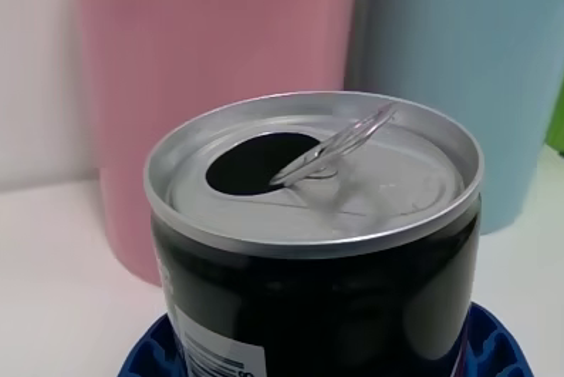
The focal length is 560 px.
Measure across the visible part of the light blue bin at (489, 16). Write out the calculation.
Physical size ≈ 14.2 cm
Edge pixels: (360, 12), (562, 77)
Size in the image = √((562 - 360)² + (77 - 12)²) = 212 px
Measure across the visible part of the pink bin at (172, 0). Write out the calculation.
Physical size ≈ 14.4 cm
Edge pixels: (87, 81), (347, 43)
Size in the image = √((347 - 87)² + (81 - 43)²) = 263 px
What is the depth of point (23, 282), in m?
0.332
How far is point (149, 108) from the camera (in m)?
0.283
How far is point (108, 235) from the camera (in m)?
0.359
